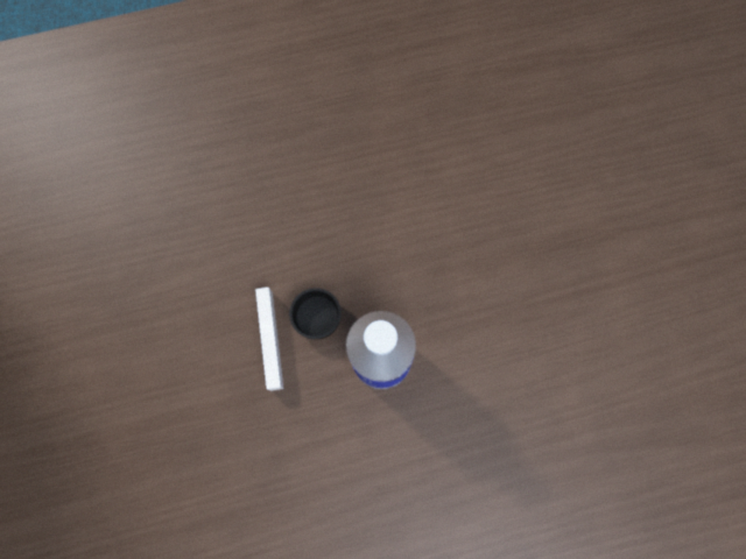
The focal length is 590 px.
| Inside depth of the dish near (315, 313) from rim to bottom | 2.0 centimeters |
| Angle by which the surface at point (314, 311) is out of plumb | 90° |
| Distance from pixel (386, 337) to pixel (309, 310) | 18.4 centimeters |
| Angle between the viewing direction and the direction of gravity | 15° |
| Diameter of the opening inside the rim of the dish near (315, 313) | 5.3 centimeters |
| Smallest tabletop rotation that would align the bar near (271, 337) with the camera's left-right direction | 81° |
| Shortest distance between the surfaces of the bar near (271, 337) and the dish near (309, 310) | 2.0 centimeters |
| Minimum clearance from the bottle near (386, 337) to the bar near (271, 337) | 8.2 centimeters |
